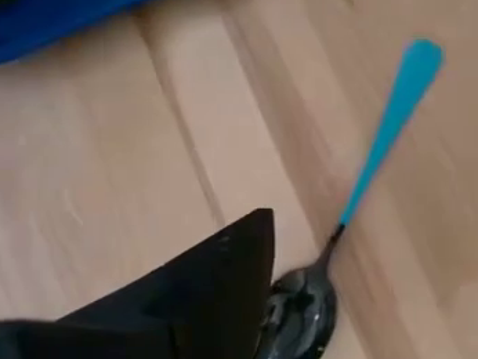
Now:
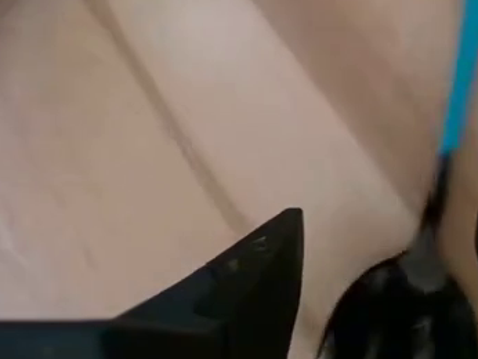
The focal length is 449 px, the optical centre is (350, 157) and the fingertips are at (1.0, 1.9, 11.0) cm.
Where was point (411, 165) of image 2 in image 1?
[323, 224]
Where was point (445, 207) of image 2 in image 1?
[335, 250]
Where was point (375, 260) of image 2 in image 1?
[295, 266]
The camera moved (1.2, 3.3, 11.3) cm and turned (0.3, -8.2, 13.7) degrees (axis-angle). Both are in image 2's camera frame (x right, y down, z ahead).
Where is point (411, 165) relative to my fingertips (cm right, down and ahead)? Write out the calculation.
In image 1: (323, 224)
Lens distortion: small
Without the rotation = (323, 224) rotated by (-0.3, 8.2, -13.7) degrees = (404, 224)
Parallax in y = 224 - 165 = 59 px
Pixels from centre = 224 - 157 = 67 px
Depth = (focal length * move down - pixels from centre * move ahead) / parallax = (449 * 3.3 - 67 * 11.3) / 59 = (1481.7 - 757.1) / 59 = 724.6 / 59 = 12.3 cm
Right of the camera = (x - centre x) * depth / focal length = (411 - 350) * 12.3 / 449 = 1.7 cm
Down from the camera = (y - centre y) * depth / focal length = (165 - 157) * 12.3 / 449 = 0.2 cm
Offset = (right, down, depth) - fingertips = (1.7, 0.2, 12.3) - (1.0, 1.9, 11.0) = (0.7, -1.7, 1.3) cm
If I closed now, would that point be between the fingertips? no
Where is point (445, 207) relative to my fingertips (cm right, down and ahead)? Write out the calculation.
In image 1: (335, 250)
Lens distortion: small
Without the rotation = (335, 250) rotated by (-0.3, 8.2, -13.7) degrees = (422, 246)
Parallax in y = 246 - 207 = 39 px
Pixels from centre = 246 - 157 = 89 px
Depth = (focal length * move down - pixels from centre * move ahead) / parallax = (449 * 3.3 - 89 * 11.3) / 39 = (1481.7 - 1005.7) / 39 = 476 / 39 = 12.2 cm
Right of the camera = (x - centre x) * depth / focal length = (445 - 350) * 12.2 / 449 = 2.6 cm
Down from the camera = (y - centre y) * depth / focal length = (207 - 157) * 12.2 / 449 = 1.4 cm
Offset = (right, down, depth) - fingertips = (2.6, 1.4, 12.2) - (1.0, 1.9, 11.0) = (1.6, -0.5, 1.2) cm
If I closed now, would that point be between the fingertips? maybe
